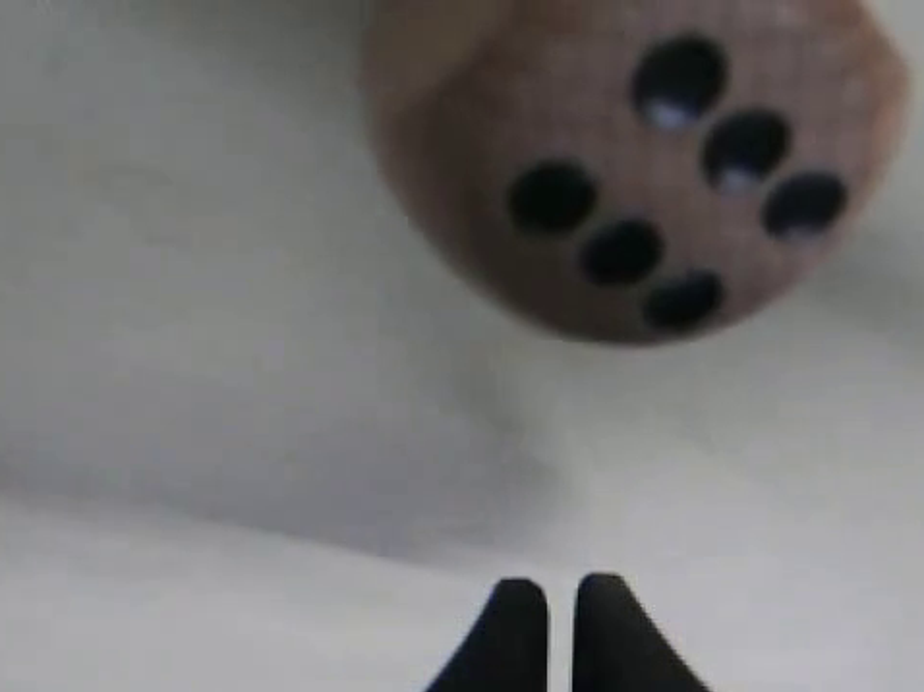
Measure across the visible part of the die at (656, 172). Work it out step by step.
Physical size ≈ 3.2 cm
Endpoints: (383, 172), (884, 172)
Size in the image = 884 − 383 = 501 px
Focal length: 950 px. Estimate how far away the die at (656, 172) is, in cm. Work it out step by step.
Depth = focal length × physical size ÷ size in the image = 950 × 3.2 ÷ 501 = 6.1 cm
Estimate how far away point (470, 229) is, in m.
0.060
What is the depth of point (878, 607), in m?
0.164
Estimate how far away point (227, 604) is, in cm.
13.5
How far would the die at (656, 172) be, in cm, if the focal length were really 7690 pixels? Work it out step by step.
Depth = focal length × physical size ÷ size in the image = 7690 × 3.2 ÷ 501 = 49.1 cm
